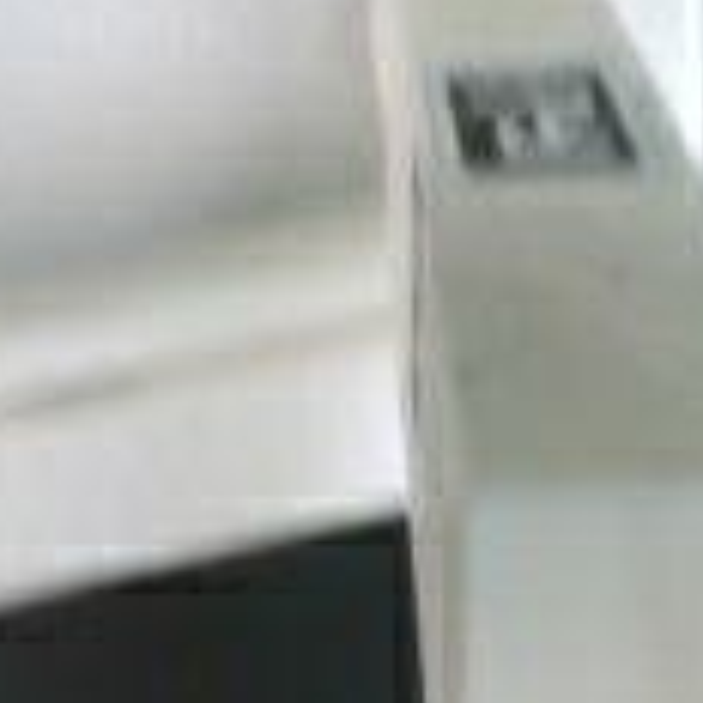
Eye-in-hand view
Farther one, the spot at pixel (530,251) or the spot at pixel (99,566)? The spot at pixel (99,566).
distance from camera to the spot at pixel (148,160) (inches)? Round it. Around 8 inches.
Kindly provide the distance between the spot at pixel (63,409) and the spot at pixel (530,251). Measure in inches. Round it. Around 5 inches.
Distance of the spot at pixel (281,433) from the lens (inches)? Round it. Around 8 inches.
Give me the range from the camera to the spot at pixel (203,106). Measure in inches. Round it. Around 8 inches.
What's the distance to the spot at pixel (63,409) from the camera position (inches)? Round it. Around 8 inches.
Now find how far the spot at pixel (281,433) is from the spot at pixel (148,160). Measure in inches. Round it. Around 2 inches.
